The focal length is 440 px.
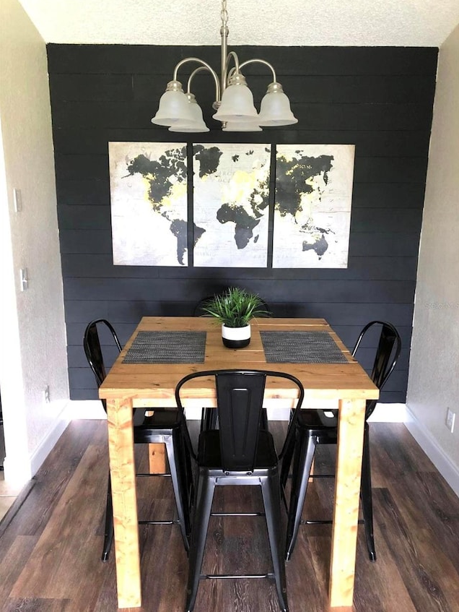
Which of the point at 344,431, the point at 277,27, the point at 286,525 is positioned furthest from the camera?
the point at 277,27

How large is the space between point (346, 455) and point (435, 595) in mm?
707

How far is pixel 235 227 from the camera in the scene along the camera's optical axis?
9.42 ft

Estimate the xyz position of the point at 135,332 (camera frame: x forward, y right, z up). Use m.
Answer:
(2.25, -0.48, -0.14)

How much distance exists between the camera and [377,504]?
7.39 ft

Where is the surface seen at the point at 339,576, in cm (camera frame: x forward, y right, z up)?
(166, 41, -101)

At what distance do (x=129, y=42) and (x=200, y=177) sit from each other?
0.88 metres

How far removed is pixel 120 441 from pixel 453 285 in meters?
1.94

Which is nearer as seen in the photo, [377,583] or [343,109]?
[377,583]

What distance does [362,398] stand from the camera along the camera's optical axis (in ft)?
5.14

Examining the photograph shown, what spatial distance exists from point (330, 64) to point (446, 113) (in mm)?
739

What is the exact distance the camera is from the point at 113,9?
2410 mm

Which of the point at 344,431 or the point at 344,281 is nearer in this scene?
the point at 344,431

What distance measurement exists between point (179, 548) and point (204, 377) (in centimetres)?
88

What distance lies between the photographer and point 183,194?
2837mm

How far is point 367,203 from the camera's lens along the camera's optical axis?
2835 millimetres

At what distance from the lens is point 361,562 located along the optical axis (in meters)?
1.89

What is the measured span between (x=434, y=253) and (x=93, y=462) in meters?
2.39

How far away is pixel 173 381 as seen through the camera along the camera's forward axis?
1604 millimetres

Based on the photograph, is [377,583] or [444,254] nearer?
[377,583]

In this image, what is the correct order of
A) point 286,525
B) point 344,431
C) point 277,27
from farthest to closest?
point 277,27 → point 286,525 → point 344,431

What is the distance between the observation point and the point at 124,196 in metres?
2.83

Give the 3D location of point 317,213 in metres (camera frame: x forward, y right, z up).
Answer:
(2.86, 0.57, 0.60)
